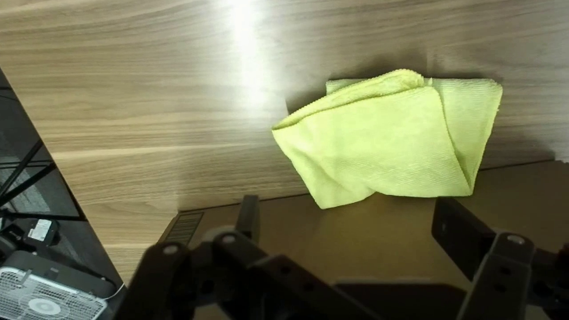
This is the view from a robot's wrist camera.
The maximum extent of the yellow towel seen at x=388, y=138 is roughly 206 millimetres.
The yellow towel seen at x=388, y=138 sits 323 millimetres from the camera.
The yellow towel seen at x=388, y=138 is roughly 122 millimetres across.
